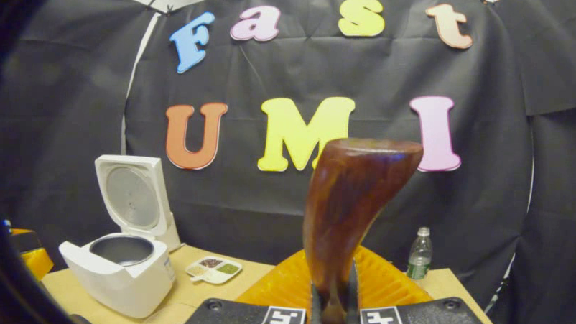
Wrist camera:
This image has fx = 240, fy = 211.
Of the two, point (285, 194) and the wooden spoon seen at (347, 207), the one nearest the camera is the wooden spoon seen at (347, 207).
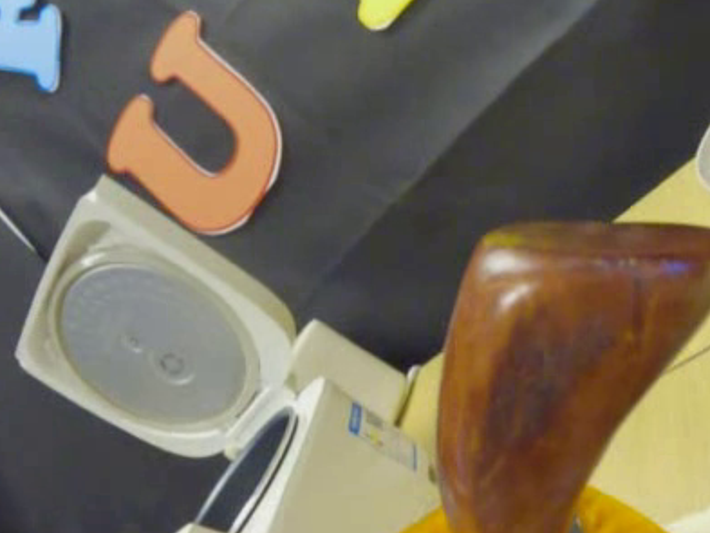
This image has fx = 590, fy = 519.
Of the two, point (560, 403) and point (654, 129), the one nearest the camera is point (560, 403).
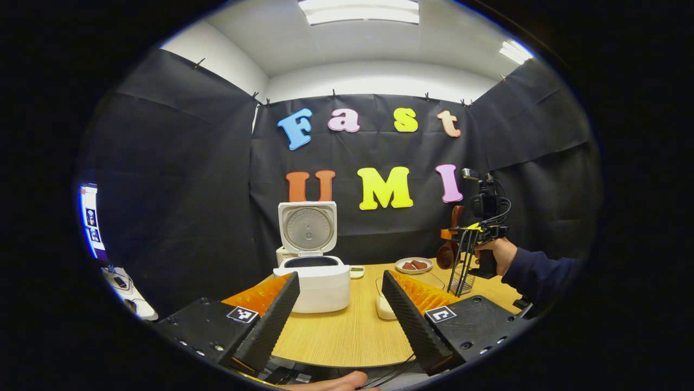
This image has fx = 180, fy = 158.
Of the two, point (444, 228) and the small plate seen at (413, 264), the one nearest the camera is the small plate seen at (413, 264).
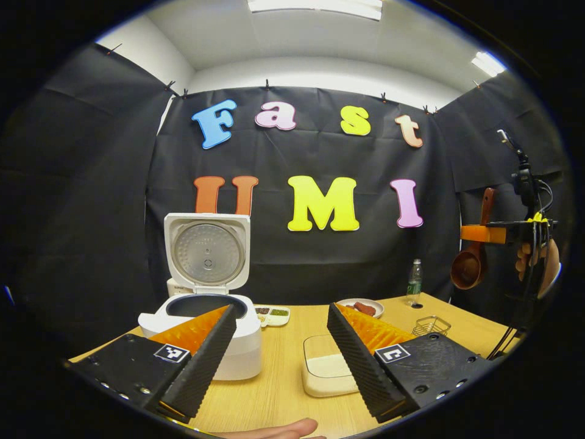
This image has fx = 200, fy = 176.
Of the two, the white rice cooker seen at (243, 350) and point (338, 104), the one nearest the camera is the white rice cooker seen at (243, 350).
